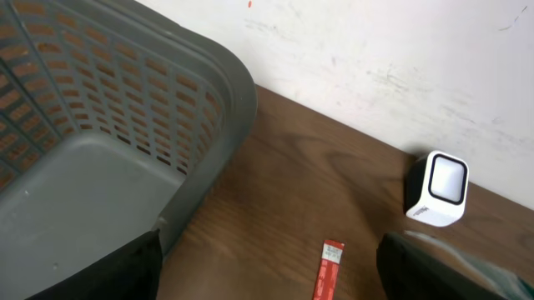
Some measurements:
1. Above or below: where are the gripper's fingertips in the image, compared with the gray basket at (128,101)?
below
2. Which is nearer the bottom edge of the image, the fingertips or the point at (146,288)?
the point at (146,288)
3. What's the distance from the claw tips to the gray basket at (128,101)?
roughly 30.9 cm
